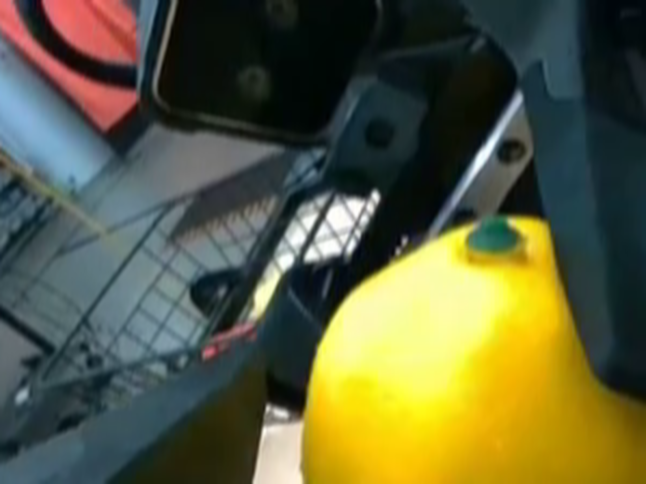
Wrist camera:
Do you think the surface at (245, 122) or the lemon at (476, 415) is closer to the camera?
The lemon at (476, 415).
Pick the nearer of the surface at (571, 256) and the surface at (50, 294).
The surface at (571, 256).
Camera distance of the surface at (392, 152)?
0.155 m.
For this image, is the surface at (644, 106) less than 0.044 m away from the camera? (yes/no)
No.
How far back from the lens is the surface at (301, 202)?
0.821 m.
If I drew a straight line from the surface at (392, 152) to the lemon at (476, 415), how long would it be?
0.089 m.
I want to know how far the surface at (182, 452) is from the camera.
0.080 m.
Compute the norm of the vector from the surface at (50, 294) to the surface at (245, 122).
4.608 m.
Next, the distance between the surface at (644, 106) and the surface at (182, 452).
0.070 m.
